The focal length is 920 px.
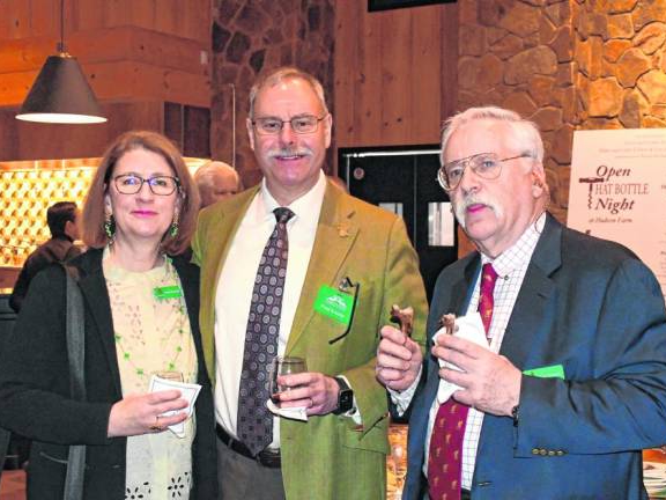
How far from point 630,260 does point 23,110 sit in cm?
581

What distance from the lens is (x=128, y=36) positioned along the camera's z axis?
9.54 metres

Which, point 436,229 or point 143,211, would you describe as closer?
point 143,211

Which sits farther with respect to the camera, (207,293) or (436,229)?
(436,229)

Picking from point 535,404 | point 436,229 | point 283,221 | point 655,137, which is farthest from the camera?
point 436,229

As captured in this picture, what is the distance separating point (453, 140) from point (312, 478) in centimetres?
110

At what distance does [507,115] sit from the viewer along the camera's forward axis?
238cm

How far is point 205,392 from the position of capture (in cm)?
279

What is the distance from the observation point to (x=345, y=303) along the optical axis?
2.83m

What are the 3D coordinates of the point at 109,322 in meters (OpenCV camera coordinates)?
(-0.65, 0.21, 2.66)

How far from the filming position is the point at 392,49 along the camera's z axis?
30.4 feet

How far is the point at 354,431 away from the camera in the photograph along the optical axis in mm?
2824

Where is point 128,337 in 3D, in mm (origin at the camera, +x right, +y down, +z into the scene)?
(-599, 256, 2693)

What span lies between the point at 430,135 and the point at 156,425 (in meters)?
6.96

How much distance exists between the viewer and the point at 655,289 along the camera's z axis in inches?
85.1

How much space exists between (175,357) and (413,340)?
2.33ft

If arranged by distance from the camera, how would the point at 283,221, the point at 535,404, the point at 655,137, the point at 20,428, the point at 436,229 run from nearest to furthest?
the point at 535,404
the point at 20,428
the point at 283,221
the point at 655,137
the point at 436,229

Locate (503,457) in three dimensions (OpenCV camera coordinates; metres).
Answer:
(0.41, 0.50, 2.19)

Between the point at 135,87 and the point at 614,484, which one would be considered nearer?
the point at 614,484

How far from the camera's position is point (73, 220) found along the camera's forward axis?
753 centimetres

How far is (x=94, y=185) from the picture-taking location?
9.19 ft

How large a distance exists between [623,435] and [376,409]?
906 mm

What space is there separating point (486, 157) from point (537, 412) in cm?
66
